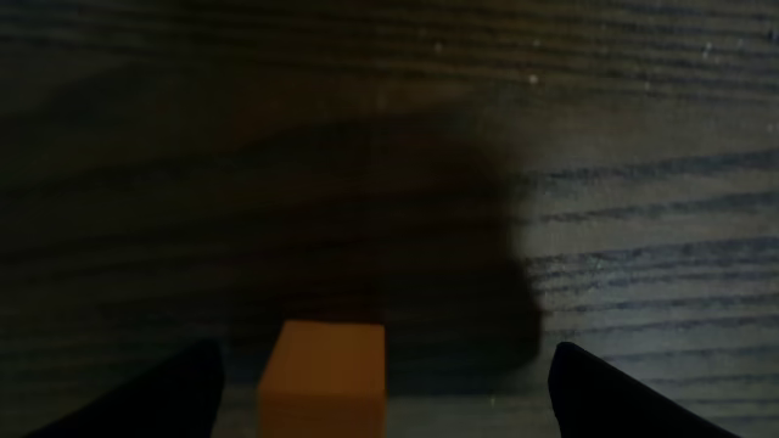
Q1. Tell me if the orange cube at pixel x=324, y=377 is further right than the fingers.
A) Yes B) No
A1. B

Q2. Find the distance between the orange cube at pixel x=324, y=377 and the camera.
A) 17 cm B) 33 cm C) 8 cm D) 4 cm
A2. C

